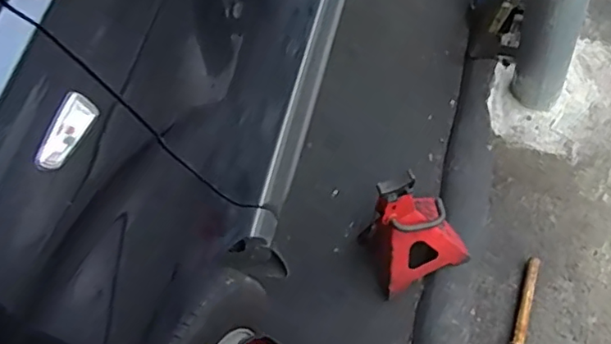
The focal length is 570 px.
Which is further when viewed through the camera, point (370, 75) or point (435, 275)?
point (370, 75)

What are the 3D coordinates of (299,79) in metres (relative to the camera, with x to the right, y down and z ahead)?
(-0.005, -0.223, 1.404)

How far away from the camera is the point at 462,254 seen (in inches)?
60.24

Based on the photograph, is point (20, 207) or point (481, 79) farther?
point (481, 79)

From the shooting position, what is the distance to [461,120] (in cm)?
179.3

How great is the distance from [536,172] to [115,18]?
119.7cm

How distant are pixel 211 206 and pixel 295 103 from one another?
401mm

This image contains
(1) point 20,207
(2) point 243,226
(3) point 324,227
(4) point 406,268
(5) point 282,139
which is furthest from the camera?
(3) point 324,227

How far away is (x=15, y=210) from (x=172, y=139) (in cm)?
29.4

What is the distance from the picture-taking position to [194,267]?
1.069 metres

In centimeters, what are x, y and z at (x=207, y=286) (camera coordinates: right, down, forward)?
(-16.7, 20.9, 109.3)

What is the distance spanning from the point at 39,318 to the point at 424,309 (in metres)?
1.060

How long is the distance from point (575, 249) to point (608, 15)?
0.915m

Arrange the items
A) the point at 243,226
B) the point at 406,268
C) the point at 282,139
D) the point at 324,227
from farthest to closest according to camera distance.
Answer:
the point at 324,227 > the point at 406,268 > the point at 282,139 > the point at 243,226

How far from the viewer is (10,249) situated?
99.8 cm

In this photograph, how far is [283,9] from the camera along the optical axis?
1284 mm

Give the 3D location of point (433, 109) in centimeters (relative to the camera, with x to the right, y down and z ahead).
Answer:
(42.3, -20.6, 182.3)

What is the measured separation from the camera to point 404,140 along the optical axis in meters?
1.783

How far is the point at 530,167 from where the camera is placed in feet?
5.452

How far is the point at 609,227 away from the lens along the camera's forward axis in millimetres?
1525

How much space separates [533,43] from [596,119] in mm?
411

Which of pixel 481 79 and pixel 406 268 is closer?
pixel 406 268

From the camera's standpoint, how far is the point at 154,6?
118.1cm
